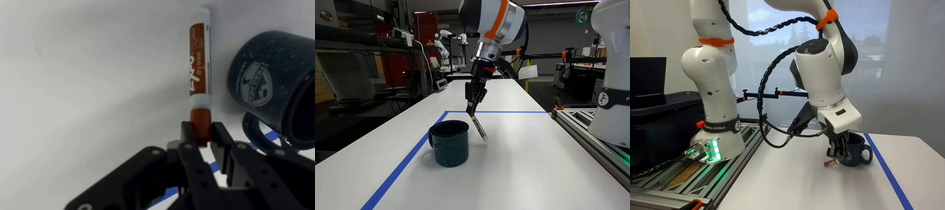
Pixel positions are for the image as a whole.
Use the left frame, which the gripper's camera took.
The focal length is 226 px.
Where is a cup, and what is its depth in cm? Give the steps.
Pixel: (281, 80)
Endpoints: (282, 137), (303, 37)
Apparent span = sqrt((303 - 282)^2 + (137 - 37)^2) = 102 px
Real span: about 9.6 cm
Distance = focal length * real span / apparent span = 226 * 9.6 / 102 = 21.3 cm
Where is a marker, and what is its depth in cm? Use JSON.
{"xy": [199, 61], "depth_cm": 17.9}
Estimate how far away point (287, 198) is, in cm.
8.0
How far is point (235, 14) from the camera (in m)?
0.229
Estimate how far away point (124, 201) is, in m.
0.088
